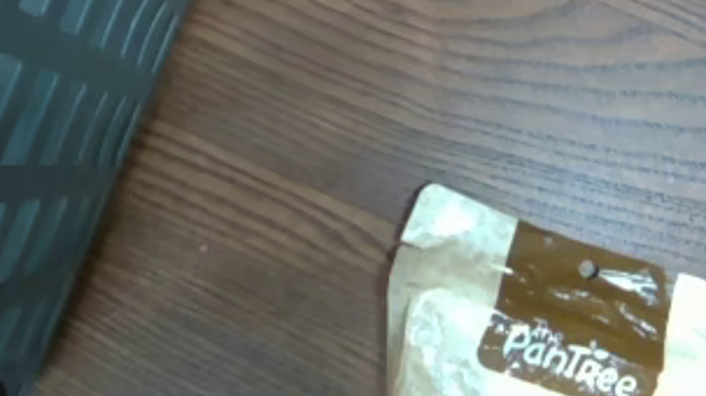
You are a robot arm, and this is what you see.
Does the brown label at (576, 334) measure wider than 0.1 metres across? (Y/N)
N.
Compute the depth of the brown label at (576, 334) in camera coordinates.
30.2 centimetres.
